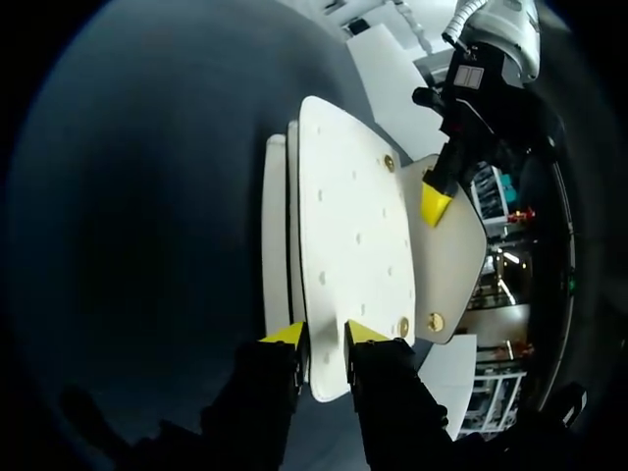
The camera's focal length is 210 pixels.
please estimate depth for the surface at x=177, y=223
(Unit: centimeters) Estimated at 10.1 cm.
Not the pixel distance, the real one: how far is the surface at x=216, y=262 from the surface at x=324, y=249 (centimeters)? Just about 6.9 cm.
Depth estimate for the surface at x=200, y=275, please. (Unit: centimeters) That's 10.9 cm.
Give the depth of the surface at x=216, y=262 relative to the camera. (Unit: centimeters) It's about 11.9 cm away.
